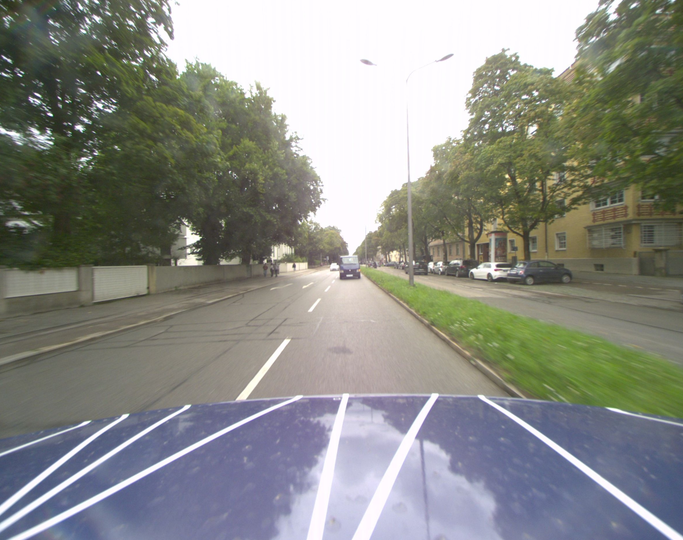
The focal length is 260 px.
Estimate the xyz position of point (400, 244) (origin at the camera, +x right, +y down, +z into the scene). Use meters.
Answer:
(14.58, -6.37, 64.77)

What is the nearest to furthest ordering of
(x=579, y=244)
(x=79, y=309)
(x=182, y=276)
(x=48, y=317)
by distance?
1. (x=48, y=317)
2. (x=79, y=309)
3. (x=182, y=276)
4. (x=579, y=244)

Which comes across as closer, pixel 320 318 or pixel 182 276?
pixel 320 318

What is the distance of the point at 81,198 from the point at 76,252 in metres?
2.10

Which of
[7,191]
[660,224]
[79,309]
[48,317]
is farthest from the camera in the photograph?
[660,224]

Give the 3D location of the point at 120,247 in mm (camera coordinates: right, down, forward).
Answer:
(-11816, -1206, 14345)

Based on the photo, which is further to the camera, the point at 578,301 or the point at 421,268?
the point at 421,268

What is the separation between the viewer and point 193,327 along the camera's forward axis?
26.0 feet

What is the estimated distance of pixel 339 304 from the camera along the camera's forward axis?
414 inches

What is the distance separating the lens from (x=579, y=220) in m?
22.0

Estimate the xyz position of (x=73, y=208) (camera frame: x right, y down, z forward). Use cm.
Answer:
(-957, -221, 957)

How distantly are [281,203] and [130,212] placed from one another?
852cm

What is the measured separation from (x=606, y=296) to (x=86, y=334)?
19.0m

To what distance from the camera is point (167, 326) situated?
27.4 feet

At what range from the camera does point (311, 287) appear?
17.3 meters

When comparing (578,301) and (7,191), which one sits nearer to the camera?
(7,191)

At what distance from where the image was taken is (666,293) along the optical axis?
37.1 feet

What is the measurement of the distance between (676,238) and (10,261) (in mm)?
34710

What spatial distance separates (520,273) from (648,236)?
11187mm

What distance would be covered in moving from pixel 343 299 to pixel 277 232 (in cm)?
2357

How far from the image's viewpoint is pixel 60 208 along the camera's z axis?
28.4 feet

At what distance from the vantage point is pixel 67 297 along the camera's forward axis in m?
9.82

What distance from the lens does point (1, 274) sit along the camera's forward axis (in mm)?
7955
